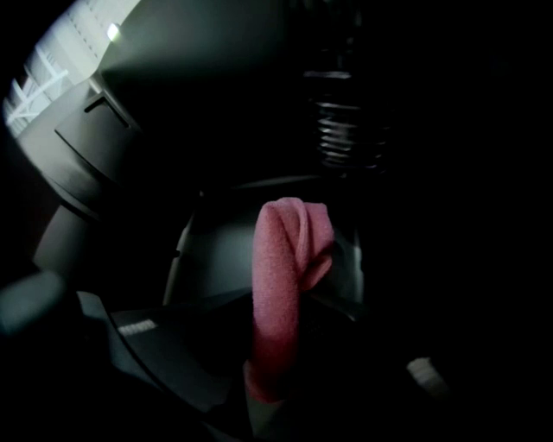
Q: Distance from camera to the spot at pixel <315, 256>: does it exceed 20 cm? Format: JSON
A: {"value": false}
Q: is the cloth at <289, 229> closer than 20 cm to the camera
Format: JSON
A: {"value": true}
Q: Which is farther away in this picture, the spot at pixel <210, 253> or the spot at pixel <257, 295>? Format: JSON
A: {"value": "spot at pixel <210, 253>"}
Q: At what distance from the camera does the spot at pixel <336, 251> appear? (Unit: centimetres) Roughly is fine. Format: JSON
A: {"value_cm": 13}
Q: Could you estimate how far the spot at pixel <290, 214> is from the camera? (Unit: centimetres) Roughly is fine. Format: JSON
A: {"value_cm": 9}
